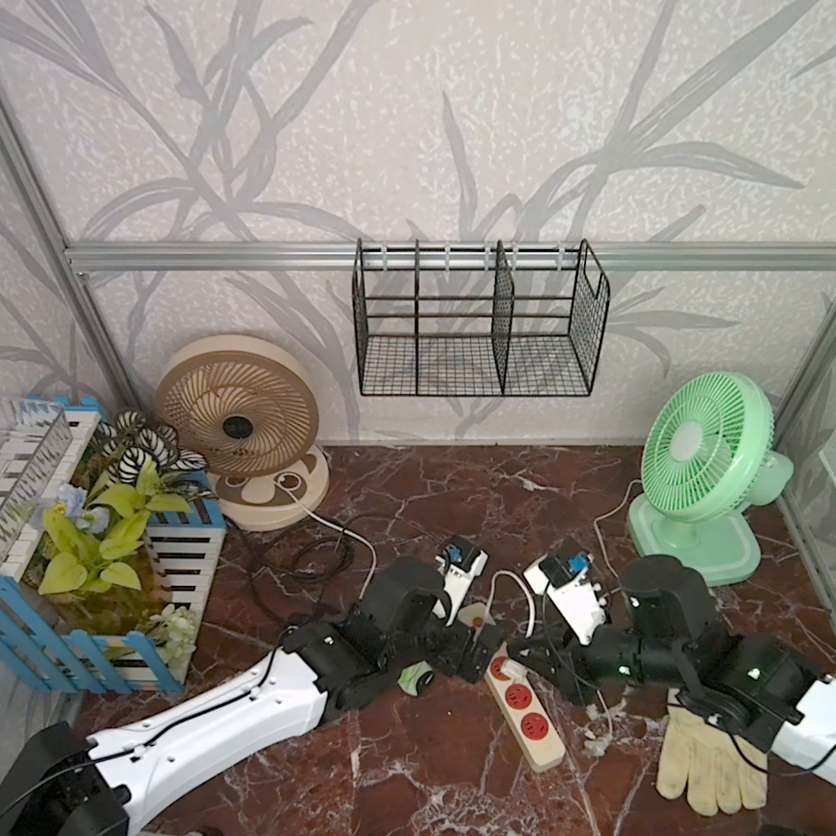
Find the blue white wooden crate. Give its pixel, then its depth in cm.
(70, 569), 74.6 cm
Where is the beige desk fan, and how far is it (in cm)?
(243, 407), 93.6 cm
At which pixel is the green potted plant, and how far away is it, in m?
(90, 536), 0.817 m
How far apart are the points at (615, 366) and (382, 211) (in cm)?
48.3
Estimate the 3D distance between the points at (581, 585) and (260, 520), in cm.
64.0
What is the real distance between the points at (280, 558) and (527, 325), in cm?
56.2
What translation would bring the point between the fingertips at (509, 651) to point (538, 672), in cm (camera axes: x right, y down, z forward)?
2.7, 1.4, -3.0
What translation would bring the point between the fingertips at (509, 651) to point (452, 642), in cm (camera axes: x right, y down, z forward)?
-6.2, -1.0, -0.2
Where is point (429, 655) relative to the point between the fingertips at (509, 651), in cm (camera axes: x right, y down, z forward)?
-8.8, 0.0, -1.8
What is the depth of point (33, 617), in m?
0.76
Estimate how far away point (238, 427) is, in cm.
95.4
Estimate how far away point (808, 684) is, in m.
0.51
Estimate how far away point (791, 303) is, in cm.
105.5
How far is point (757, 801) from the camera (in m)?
0.81
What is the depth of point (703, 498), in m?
0.86
